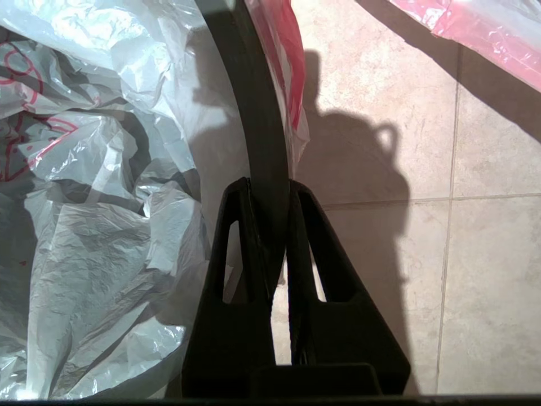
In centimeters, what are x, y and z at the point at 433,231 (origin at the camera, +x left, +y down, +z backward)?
(-17.4, 3.0, -40.6)

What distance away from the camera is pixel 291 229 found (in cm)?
10.9

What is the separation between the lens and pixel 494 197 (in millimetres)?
391

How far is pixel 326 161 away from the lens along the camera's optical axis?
1.267 feet

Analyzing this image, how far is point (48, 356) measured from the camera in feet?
0.565

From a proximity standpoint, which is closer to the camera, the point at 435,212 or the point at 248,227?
the point at 248,227

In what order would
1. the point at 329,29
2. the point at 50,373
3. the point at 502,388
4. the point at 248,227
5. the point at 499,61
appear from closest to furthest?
1. the point at 248,227
2. the point at 50,373
3. the point at 499,61
4. the point at 329,29
5. the point at 502,388

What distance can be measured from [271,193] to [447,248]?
1.179 feet

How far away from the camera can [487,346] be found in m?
0.451

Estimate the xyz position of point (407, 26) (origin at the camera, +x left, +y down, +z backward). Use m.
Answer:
(-0.124, -0.161, -0.342)

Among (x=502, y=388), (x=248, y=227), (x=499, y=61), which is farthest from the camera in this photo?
(x=502, y=388)

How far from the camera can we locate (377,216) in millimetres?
403

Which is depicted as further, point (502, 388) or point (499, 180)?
point (502, 388)

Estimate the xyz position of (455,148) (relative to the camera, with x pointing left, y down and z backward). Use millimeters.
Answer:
(-182, -54, -376)

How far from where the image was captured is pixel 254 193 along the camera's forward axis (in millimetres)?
114

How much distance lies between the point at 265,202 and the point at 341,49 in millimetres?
287

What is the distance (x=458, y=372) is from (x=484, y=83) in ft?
1.115

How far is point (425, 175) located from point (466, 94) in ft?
0.273

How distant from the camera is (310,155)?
388 millimetres

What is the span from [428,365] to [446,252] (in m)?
0.154

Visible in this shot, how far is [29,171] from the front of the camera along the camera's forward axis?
24.8 centimetres

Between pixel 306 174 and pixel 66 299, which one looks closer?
pixel 66 299
